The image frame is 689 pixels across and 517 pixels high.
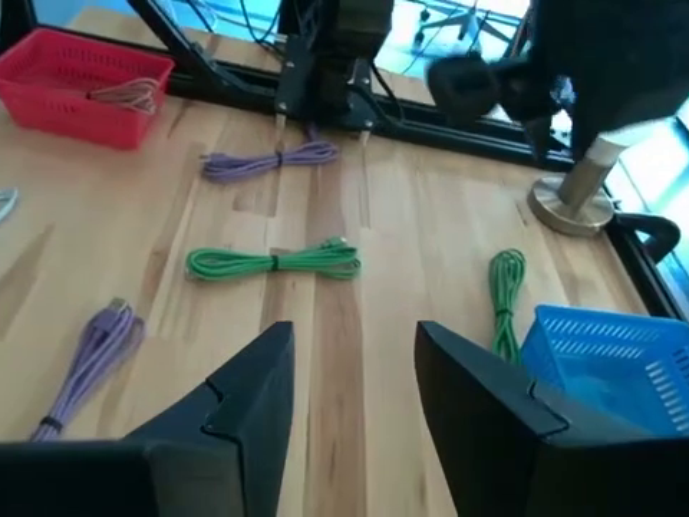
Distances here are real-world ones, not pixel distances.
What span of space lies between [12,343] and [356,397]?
0.259 m

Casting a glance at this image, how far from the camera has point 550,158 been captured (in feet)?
2.114

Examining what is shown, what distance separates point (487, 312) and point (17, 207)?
0.447 m

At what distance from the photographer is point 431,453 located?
1.158 ft

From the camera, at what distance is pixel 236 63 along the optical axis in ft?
2.023

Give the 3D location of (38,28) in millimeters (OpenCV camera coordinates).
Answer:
(-346, -260, 500)

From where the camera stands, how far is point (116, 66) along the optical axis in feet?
1.677

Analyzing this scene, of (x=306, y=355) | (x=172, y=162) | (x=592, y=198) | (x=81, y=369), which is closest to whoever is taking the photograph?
(x=81, y=369)

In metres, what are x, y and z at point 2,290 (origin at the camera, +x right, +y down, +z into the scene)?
(-0.268, 0.025, 0.345)

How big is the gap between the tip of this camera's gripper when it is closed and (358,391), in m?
0.275

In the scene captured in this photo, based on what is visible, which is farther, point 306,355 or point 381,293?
point 381,293

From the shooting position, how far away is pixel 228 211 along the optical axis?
1.510 feet

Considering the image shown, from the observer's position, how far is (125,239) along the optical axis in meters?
0.407

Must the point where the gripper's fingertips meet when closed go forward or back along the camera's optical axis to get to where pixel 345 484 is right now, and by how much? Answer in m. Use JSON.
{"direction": "forward", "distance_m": 0.212}

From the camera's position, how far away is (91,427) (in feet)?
0.987

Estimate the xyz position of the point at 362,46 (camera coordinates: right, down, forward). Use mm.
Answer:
(20, -237, 520)

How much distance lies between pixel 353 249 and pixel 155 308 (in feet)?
0.617

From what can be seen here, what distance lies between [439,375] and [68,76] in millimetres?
594

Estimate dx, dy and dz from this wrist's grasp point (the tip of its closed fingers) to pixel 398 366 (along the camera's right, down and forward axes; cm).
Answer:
(4.1, 7.2, 28.4)

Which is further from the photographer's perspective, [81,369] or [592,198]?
[592,198]

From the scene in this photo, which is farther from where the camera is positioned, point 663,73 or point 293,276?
point 293,276

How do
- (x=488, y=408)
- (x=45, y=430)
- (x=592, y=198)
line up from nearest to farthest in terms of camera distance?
1. (x=488, y=408)
2. (x=45, y=430)
3. (x=592, y=198)

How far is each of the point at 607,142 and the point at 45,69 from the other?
631 mm

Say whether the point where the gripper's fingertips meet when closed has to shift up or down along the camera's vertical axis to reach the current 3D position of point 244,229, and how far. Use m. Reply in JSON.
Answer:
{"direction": "up", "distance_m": 0.048}

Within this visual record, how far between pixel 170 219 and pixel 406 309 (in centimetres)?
24.0

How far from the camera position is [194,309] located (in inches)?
14.92

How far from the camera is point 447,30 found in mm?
3171
